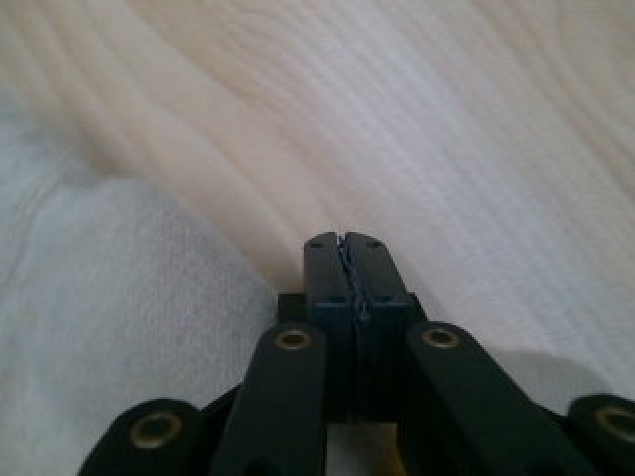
<question>Do you think pixel (239, 258) or pixel (258, 62) is closer to the camera?</question>
<answer>Pixel (239, 258).</answer>
<question>Report the point-to-point distance between pixel (354, 114) and the cloth seen at (54, 328).</question>
<answer>9.3 cm.</answer>
<question>Find the depth of the cloth seen at (54, 328).</question>
<answer>8.7 cm.</answer>
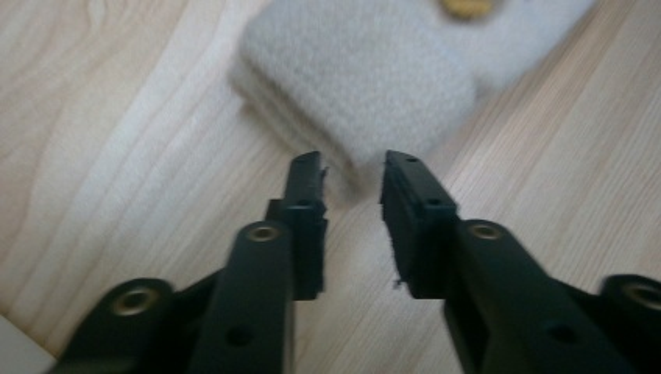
<question>Do you think the fleecy glove seen at (359, 86) or pixel (566, 167) is closer to the camera?</question>
<answer>The fleecy glove seen at (359, 86).</answer>
<question>Report the point-to-point distance between pixel (574, 42) and the fleecy glove seen at (359, 86).</question>
<answer>12.5 cm.</answer>
<question>Find the depth of pixel (417, 164).</question>
<answer>9.9 cm.</answer>
